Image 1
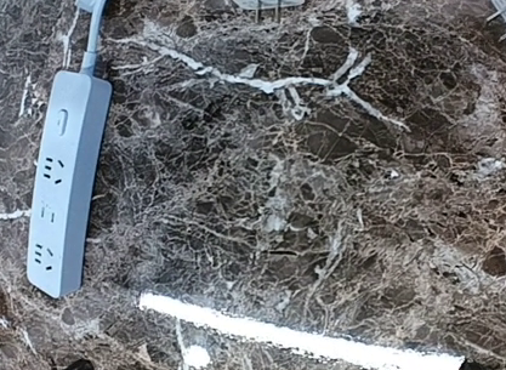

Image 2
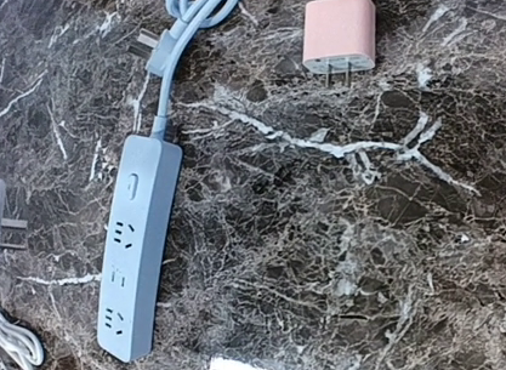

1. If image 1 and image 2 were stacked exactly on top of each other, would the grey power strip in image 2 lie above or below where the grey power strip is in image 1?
below
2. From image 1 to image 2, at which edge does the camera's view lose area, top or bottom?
bottom
